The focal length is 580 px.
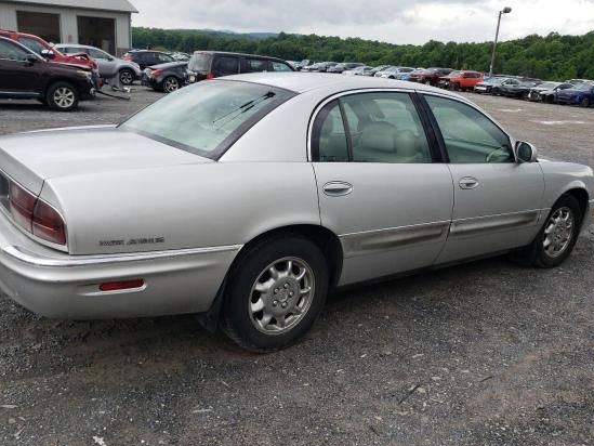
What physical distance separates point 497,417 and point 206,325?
158 cm

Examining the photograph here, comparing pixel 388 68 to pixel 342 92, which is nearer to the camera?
pixel 342 92

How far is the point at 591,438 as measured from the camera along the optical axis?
9.14ft

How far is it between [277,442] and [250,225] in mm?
1051

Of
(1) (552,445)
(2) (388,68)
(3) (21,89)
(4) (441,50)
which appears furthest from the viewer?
(4) (441,50)

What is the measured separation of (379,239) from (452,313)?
93 cm

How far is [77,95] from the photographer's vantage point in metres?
13.7

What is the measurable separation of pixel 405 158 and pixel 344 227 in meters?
0.74

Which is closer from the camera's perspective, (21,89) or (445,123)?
(445,123)

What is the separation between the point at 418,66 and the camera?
74.4 metres

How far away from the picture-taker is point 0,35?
45.1 feet

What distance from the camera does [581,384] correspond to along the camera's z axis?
3.24 metres

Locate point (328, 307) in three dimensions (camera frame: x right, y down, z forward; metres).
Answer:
(0.22, 0.60, 4.05)

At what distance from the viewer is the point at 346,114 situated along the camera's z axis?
140 inches

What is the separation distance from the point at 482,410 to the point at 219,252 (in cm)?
156

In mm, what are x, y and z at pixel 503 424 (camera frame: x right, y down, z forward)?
(1018, 994, 2845)

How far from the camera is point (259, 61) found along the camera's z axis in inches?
641

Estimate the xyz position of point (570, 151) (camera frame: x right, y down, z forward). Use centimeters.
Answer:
(621, -163, 1313)

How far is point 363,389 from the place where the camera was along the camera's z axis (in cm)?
306

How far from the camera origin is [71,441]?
2515 millimetres

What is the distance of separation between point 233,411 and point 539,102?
36.4 metres

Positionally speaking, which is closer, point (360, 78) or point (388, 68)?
point (360, 78)

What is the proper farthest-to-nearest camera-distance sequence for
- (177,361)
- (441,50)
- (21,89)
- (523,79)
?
1. (441,50)
2. (523,79)
3. (21,89)
4. (177,361)
